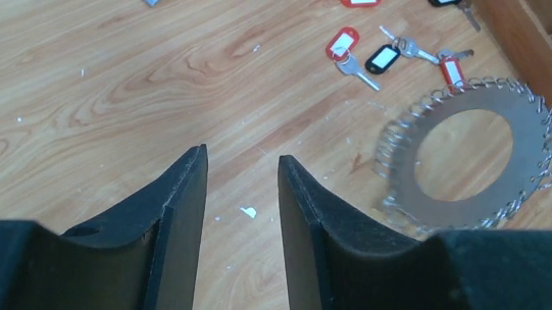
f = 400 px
Suppose the compartmented wooden tray at (517, 4) gets bumped leftward in the photo. Does that move it toward the centre?
[A] no [B] yes
Answer:
[B] yes
To close the horizontal gap between the red-tagged key at (345, 40) and the gripper by moving only the gripper, should it be shifted right or left?
[A] left [B] right
Answer:
[B] right
